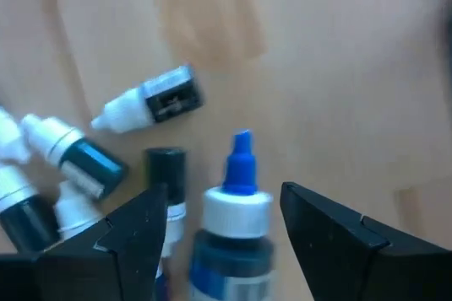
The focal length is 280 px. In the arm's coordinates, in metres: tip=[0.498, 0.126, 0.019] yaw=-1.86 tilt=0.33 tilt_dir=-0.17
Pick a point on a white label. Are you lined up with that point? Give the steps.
White label: pixel (72, 171)
Spot straight below the gripper: (231, 198)
Offset right in the image ~ -0.068 m
Offset up in the image ~ 0.010 m
Image right, in the arm's axes = (cos(yaw), sin(yaw)) = (cos(-1.86), sin(-1.86)) = (-0.285, -0.958)
Image up, in the arm's axes = (-sin(yaw), cos(yaw)) = (0.958, -0.285)
Move = offset right * image right + offset up * image up = -0.068 * (-0.285, -0.958) + 0.010 * (0.958, -0.285) = (0.029, 0.062) m
Target = tip + move = (0.498, 0.126) + (0.029, 0.062) = (0.527, 0.188) m
Length of the move = sqrt(0.029**2 + 0.062**2) = 0.068 m
Lined up (within 0.02 m)? 0.068 >= 0.02, so no
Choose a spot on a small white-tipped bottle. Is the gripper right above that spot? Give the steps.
Small white-tipped bottle: pixel (79, 215)
Spot straight below the gripper: (231, 198)
Offset right in the image ~ -0.066 m
Offset up in the image ~ -0.009 m
Image right, in the arm's axes = (cos(yaw), sin(yaw)) = (cos(-1.86), sin(-1.86)) = (-0.285, -0.958)
Image up, in the arm's axes = (-sin(yaw), cos(yaw)) = (0.958, -0.285)
Move = offset right * image right + offset up * image up = -0.066 * (-0.285, -0.958) + (-0.009) * (0.958, -0.285) = (0.010, 0.066) m
Target = tip + move = (0.498, 0.126) + (0.010, 0.066) = (0.508, 0.192) m
Length of the move = sqrt(0.010**2 + 0.066**2) = 0.067 m
Lined up (within 0.02 m)? 0.067 >= 0.02, so no
